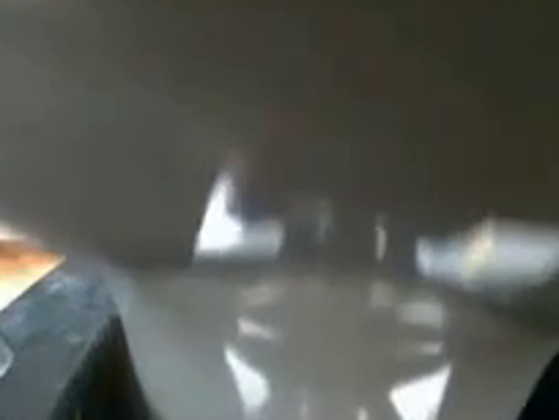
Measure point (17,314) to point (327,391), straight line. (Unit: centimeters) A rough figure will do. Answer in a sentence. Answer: The distance separating point (17,314) and point (327,391) is roughly 3 cm.
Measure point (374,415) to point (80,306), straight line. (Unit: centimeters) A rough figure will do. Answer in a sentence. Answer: The distance separating point (374,415) and point (80,306) is roughly 3 cm.
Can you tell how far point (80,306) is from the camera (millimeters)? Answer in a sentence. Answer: In camera coordinates, point (80,306) has a depth of 78 mm.
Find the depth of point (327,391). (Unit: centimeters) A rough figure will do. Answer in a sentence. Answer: From the lens, point (327,391) is about 7 cm away.
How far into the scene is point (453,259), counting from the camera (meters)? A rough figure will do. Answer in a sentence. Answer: Looking through the camera, point (453,259) is about 0.06 m away.
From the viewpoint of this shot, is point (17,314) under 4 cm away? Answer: no
